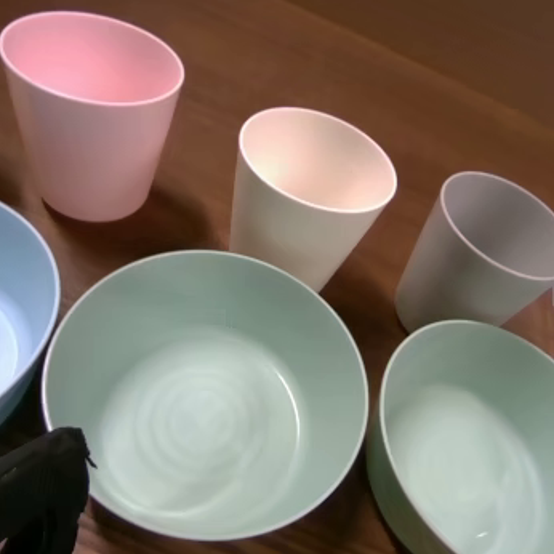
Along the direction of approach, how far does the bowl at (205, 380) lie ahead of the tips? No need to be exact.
approx. 0.12 m
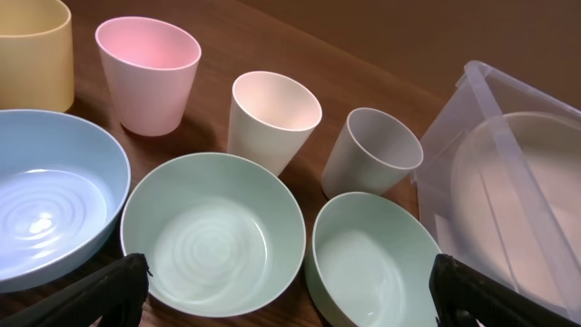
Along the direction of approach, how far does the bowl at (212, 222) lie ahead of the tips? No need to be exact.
approx. 0.13 m
